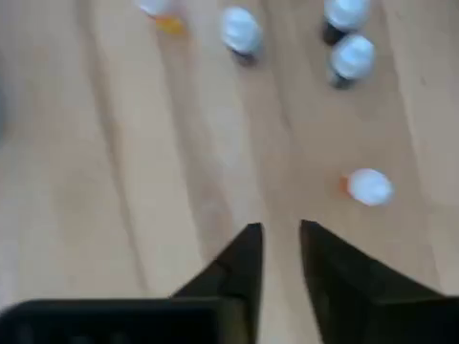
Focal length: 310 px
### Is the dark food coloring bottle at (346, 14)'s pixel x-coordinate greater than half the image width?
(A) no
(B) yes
B

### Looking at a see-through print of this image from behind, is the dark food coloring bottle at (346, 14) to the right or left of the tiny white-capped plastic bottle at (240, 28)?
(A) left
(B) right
A

